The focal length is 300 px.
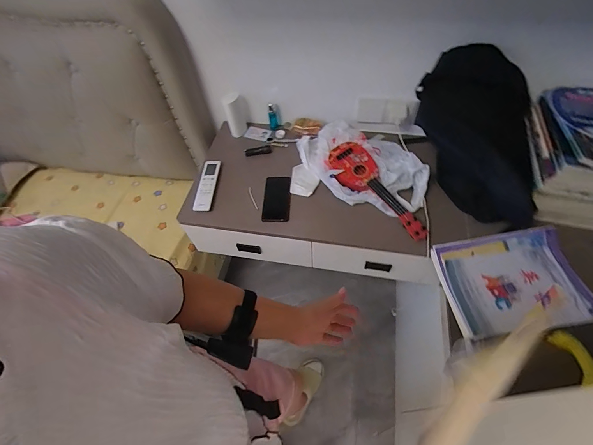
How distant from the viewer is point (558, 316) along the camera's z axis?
65.2 centimetres

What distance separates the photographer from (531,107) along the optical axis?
0.819 meters

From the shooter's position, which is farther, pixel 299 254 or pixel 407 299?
pixel 407 299

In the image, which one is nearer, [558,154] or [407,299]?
[558,154]

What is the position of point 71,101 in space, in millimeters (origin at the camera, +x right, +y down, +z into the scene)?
(-686, -368, 920)

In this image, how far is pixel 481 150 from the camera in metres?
0.759

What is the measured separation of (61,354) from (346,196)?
0.744 meters

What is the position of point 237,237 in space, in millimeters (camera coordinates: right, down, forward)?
(-172, 42, 874)

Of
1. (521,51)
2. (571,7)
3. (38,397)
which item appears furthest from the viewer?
(521,51)

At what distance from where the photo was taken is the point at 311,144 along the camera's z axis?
3.145 feet

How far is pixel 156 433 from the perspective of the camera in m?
0.201

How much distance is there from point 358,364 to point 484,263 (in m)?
0.869

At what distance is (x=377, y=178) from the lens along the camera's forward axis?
2.753 ft

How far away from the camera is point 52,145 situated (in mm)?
1095

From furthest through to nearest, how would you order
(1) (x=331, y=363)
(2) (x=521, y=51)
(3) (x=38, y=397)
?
(1) (x=331, y=363), (2) (x=521, y=51), (3) (x=38, y=397)

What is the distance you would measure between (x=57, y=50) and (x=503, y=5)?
1065mm

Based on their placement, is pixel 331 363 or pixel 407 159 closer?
pixel 407 159

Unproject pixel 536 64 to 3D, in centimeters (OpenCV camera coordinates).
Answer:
(60.2, -39.5, 75.5)

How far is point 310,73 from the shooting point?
909mm

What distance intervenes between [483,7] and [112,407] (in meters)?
0.912

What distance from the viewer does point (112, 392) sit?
18.6 centimetres

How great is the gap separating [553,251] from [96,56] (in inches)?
48.82

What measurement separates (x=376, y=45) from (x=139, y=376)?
866 millimetres
